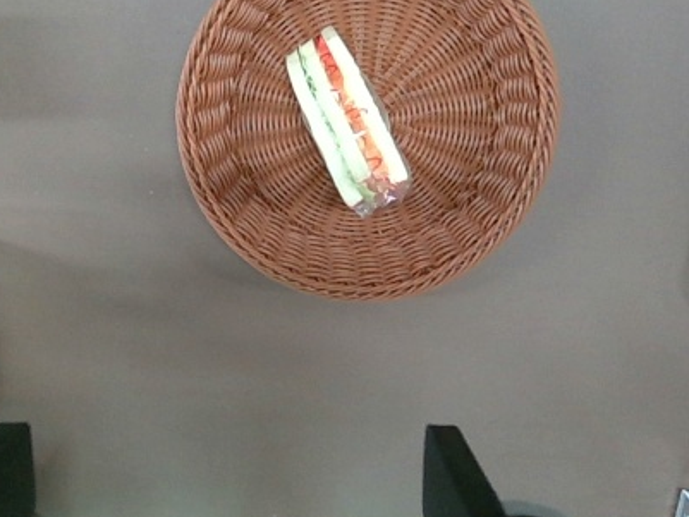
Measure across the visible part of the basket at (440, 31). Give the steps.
True size ≈ 29.0 cm
Edges: (200, 26), (535, 194)
Size in the image = √((535 − 200)² + (194 − 26)²) = 375 px
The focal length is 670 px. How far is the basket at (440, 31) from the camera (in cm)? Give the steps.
Depth = focal length × true size / size in the image = 670 × 29.0 / 375 = 51.8 cm
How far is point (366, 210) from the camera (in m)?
0.45
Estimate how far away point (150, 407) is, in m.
0.66
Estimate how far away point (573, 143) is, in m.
0.57
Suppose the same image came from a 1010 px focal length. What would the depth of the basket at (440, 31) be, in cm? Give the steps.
Depth = focal length × true size / size in the image = 1010 × 29.0 / 375 = 78.1 cm
